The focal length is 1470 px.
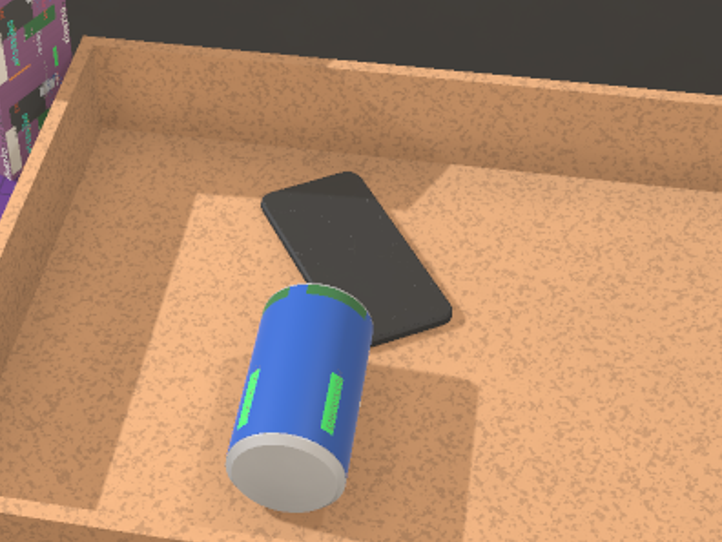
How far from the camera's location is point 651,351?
91.6cm

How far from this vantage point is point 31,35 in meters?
0.965

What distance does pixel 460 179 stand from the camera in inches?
40.31

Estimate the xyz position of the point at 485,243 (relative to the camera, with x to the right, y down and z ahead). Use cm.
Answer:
(8.1, -1.8, 97.9)

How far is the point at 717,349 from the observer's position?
0.920m

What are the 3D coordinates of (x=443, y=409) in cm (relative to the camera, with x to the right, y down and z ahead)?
(4.8, 8.2, 87.6)

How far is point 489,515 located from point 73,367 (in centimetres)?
26.4

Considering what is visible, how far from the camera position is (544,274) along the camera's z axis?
960mm

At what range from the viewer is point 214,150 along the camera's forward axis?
3.405 ft

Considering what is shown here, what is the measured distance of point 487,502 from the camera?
0.829m

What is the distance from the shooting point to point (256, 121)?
103.1 centimetres

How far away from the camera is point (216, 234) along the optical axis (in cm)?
97.6

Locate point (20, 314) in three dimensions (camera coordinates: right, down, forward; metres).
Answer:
(-0.212, 0.027, 0.905)
